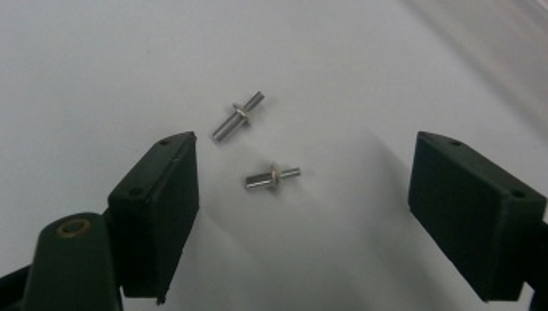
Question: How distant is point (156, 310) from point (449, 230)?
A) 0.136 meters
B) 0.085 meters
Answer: B

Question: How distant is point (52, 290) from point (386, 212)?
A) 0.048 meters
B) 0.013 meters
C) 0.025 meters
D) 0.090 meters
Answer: D

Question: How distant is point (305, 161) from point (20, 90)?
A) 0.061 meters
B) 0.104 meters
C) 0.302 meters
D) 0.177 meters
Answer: B

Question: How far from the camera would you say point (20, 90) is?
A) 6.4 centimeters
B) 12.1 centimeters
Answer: B

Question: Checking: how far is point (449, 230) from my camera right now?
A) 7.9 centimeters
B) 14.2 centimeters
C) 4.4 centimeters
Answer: A

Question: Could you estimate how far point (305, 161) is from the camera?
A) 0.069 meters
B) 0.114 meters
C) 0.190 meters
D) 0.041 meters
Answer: B

